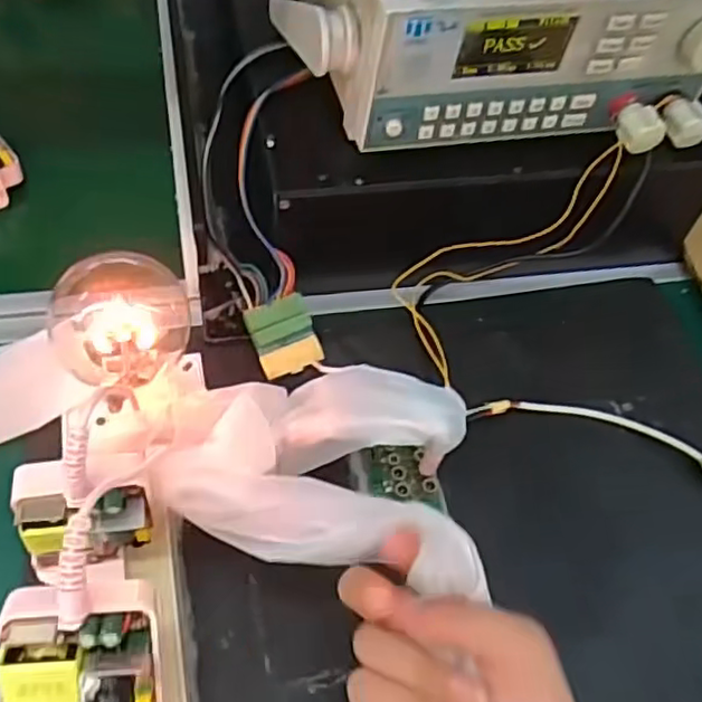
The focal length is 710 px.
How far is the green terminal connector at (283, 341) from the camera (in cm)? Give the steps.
Endpoints: (271, 300), (298, 372)
Actual span ≈ 4.9 cm
Span in pixels = √((298 − 271)² + (372 − 300)²) = 77 px
Depth = focal length × actual span / span in pixels = 710 × 4.9 / 77 = 45.2 cm
